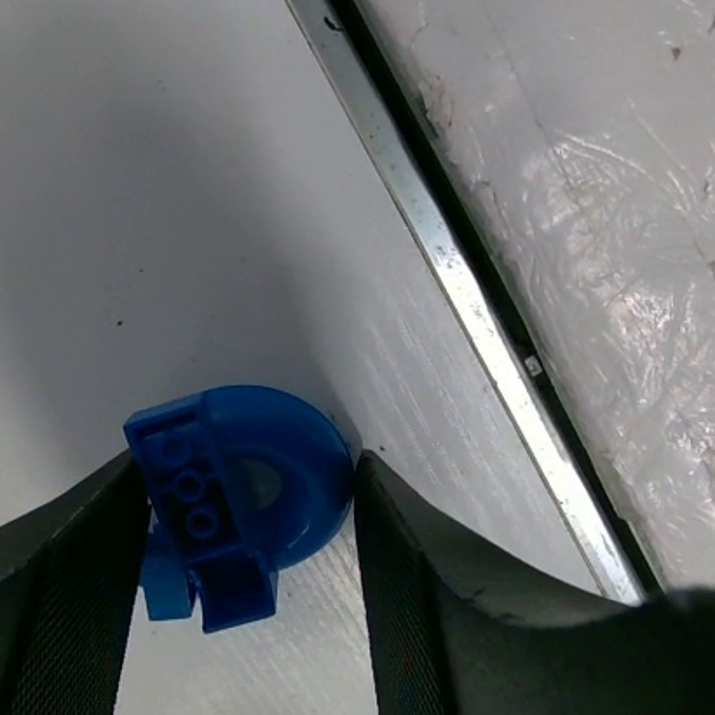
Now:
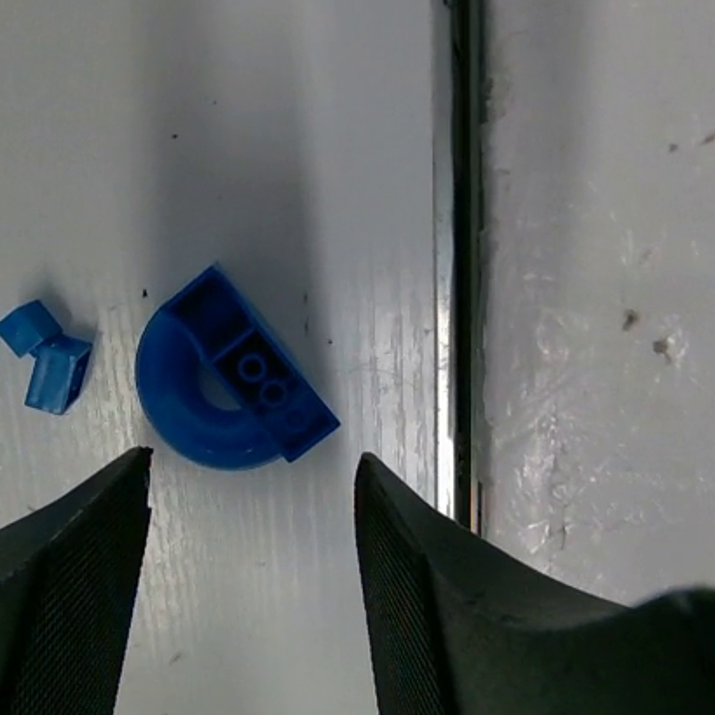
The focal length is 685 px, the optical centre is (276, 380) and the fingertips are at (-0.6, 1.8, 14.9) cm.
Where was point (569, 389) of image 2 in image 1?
[684, 381]
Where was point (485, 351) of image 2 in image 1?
[563, 382]
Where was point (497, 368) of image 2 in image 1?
[585, 394]
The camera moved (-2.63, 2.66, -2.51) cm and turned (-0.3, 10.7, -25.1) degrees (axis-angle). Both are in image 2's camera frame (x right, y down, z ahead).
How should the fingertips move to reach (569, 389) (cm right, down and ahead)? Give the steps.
Match in image 1: (684, 381)
Lens distortion: small
Corrected for the turn = (684, 381) rotated by (0.3, -10.7, 25.1) degrees = (496, 510)
Parallax in y = 510 − 389 = 121 px
Pixels from centre = 510 − 380 = 130 px
Depth = (focal length × move down − pixels from centre × move ahead) ÷ parallax = (685 × 2.66 − 130 × (-2.51)) ÷ 121 = (1822.1 − (-326.3)) ÷ 121 = 2148.4 ÷ 121 = 17.8 cm
Right of the camera = (x − centre x) × depth ÷ focal length = (569 − 276) × 17.8 ÷ 685 = 7.6 cm
Down from the camera = (y − centre y) × depth ÷ focal length = (389 − 380) × 17.8 ÷ 685 = 0.2 cm
Offset = (right, down, depth) − fingertips = (7.6, 0.2, 17.8) − (-0.6, 1.8, 14.9) = (8.2, -1.6, 2.9) cm
Is that point where the fingertips would close? no
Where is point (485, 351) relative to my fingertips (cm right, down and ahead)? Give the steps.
Match in image 1: (563, 382)
Lens distortion: small
Corrected for the turn = (563, 382) rotated by (0.3, -10.7, 25.1) degrees = (401, 467)
Parallax in y = 467 − 351 = 116 px
Pixels from centre = 467 − 380 = 87 px
Depth = (focal length × move down − pixels from centre × move ahead) ÷ parallax = (685 × 2.66 − 87 × (-2.51)) ÷ 116 = (1822.1 − (-218.37)) ÷ 116 = 2040.47 ÷ 116 = 17.6 cm
Right of the camera = (x − centre x) × depth ÷ focal length = (485 − 276) × 17.6 ÷ 685 = 5.4 cm
Down from the camera = (y − centre y) × depth ÷ focal length = (351 − 380) × 17.6 ÷ 685 = -0.7 cm
Offset = (right, down, depth) − fingertips = (5.4, -0.7, 17.6) − (-0.6, 1.8, 14.9) = (6.0, -2.5, 2.7) cm
Is that point where the fingertips would close? no
